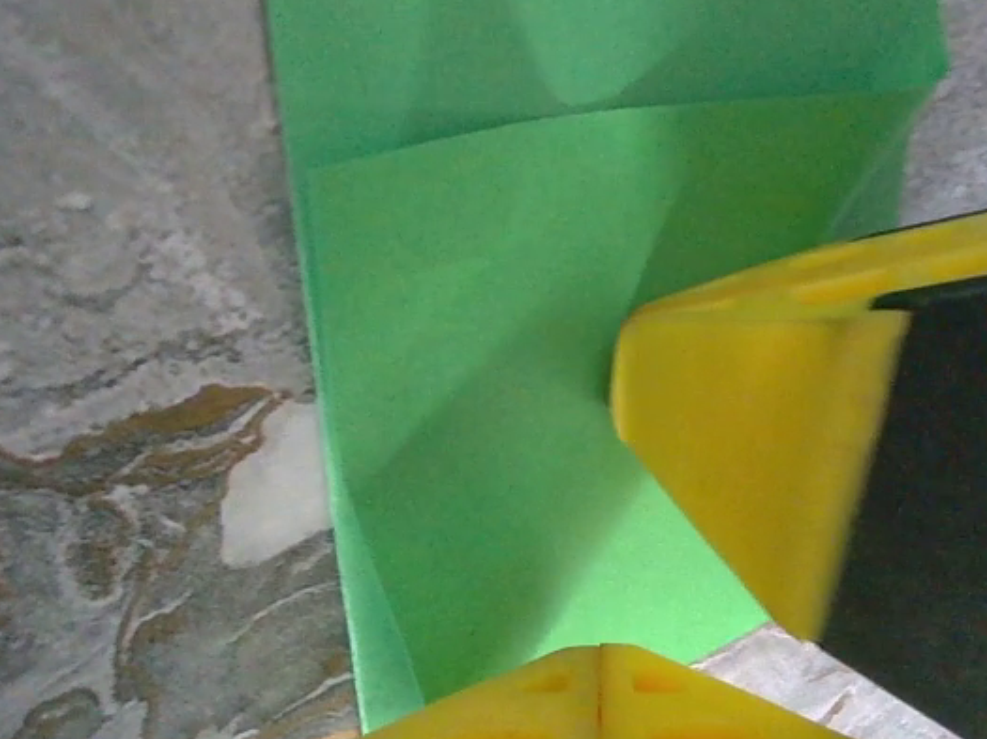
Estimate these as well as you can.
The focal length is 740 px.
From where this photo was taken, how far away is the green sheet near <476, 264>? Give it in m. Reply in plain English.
The green sheet sits about 0.081 m away.
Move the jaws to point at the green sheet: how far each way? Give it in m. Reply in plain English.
Shift 0.013 m left and 0.051 m up.
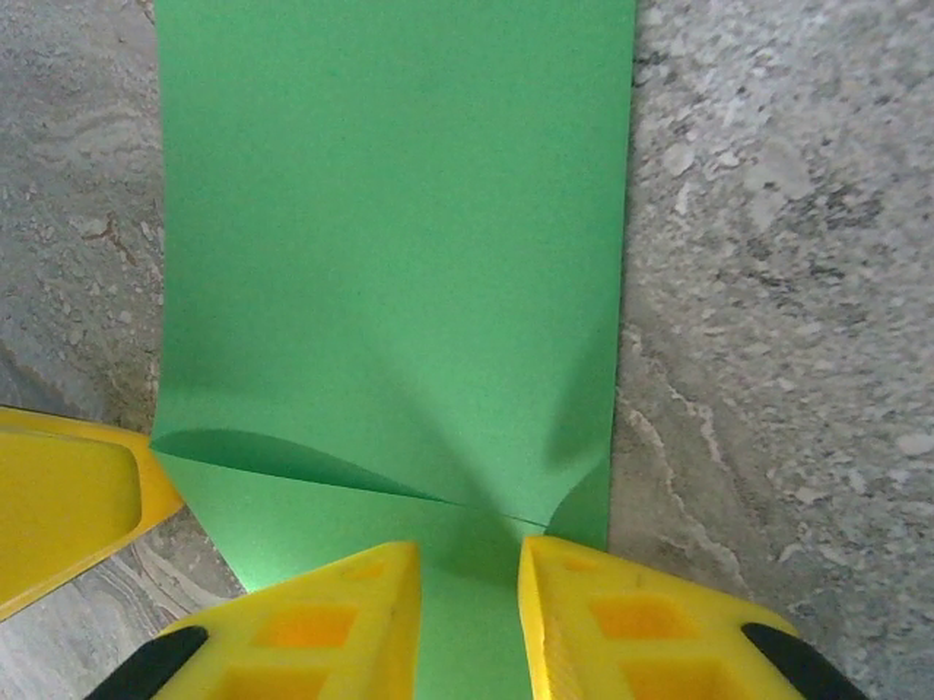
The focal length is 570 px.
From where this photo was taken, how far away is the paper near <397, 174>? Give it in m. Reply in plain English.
The paper near <397, 174> sits about 0.096 m away.
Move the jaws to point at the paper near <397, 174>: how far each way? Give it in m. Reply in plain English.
Shift 0.013 m left and 0.058 m up.
